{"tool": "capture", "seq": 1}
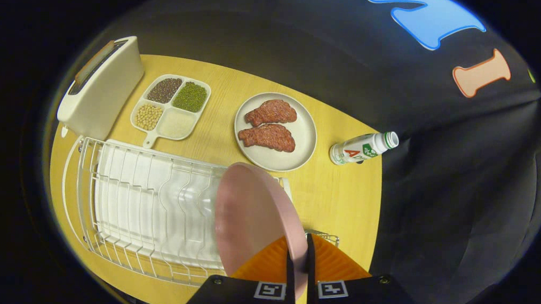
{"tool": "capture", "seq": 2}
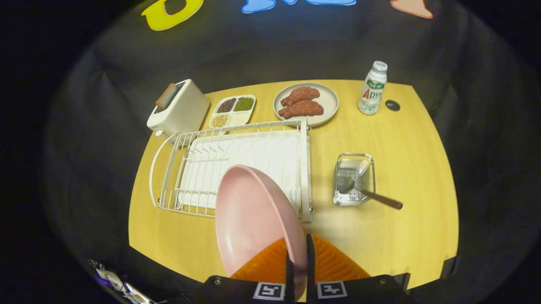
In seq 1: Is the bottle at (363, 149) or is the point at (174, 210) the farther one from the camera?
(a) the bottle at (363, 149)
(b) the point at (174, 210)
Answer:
a
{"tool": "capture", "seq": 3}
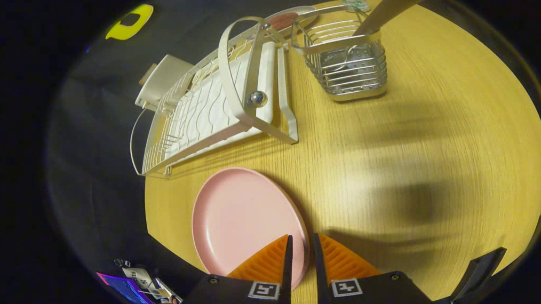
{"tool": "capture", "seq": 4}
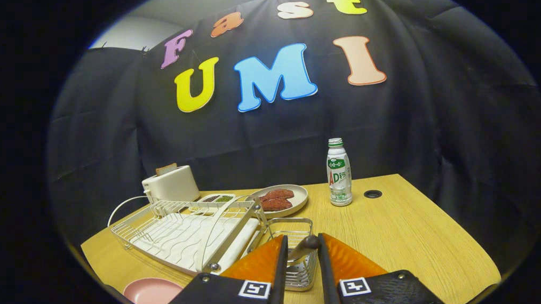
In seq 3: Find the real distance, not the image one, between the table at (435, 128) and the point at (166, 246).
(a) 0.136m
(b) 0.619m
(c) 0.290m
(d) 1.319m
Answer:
b
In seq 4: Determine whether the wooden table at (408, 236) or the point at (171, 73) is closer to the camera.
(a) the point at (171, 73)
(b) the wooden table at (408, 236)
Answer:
b
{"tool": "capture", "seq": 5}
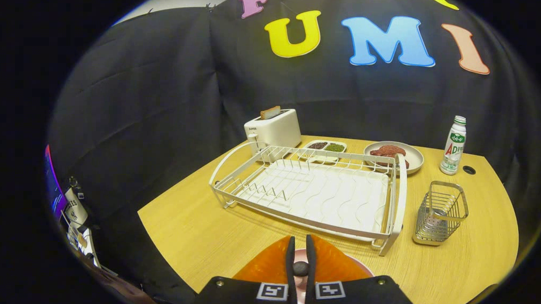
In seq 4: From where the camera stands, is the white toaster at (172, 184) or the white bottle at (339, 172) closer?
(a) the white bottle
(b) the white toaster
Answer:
a
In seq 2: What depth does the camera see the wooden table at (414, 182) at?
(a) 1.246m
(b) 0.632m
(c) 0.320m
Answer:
c
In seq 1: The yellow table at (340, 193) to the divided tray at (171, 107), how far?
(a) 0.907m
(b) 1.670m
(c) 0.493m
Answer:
c
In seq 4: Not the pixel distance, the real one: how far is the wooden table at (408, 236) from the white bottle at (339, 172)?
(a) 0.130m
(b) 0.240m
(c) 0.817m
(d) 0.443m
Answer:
b
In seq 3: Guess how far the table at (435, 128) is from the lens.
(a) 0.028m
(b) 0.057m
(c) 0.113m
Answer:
c
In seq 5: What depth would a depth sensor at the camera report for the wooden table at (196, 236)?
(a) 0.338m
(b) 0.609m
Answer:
a
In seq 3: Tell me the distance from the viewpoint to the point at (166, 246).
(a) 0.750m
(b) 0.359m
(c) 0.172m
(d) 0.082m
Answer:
b
